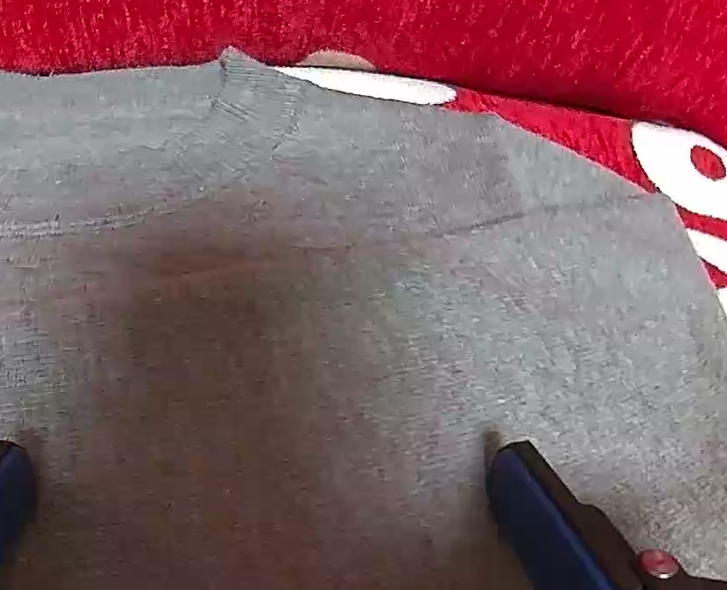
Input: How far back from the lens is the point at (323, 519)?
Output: 11.4 cm.
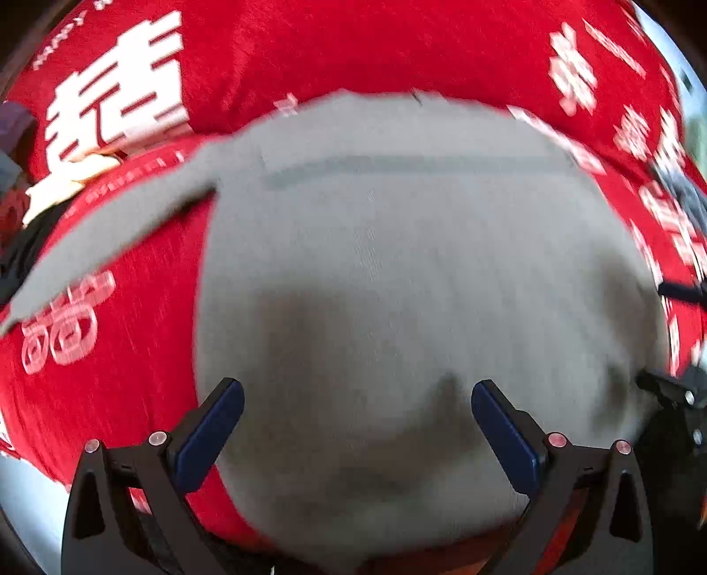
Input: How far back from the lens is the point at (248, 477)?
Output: 10.8 cm.
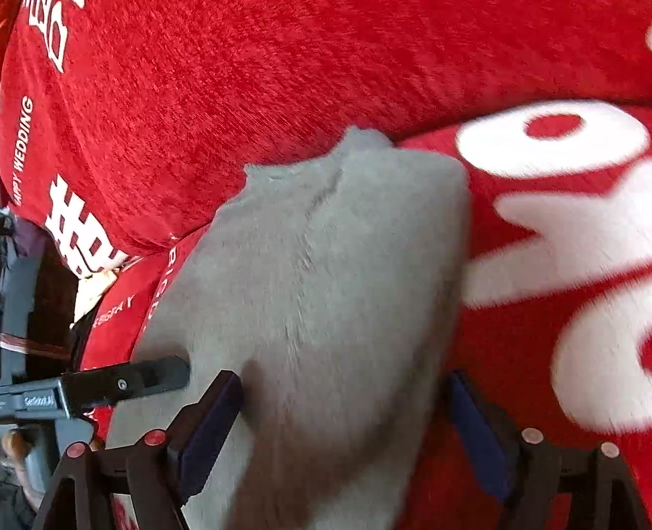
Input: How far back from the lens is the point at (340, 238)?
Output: 13.2 cm.
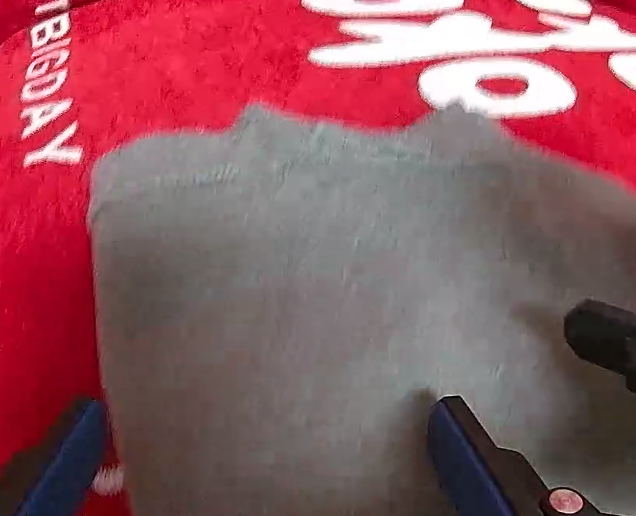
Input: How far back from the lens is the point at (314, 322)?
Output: 14.0 cm.
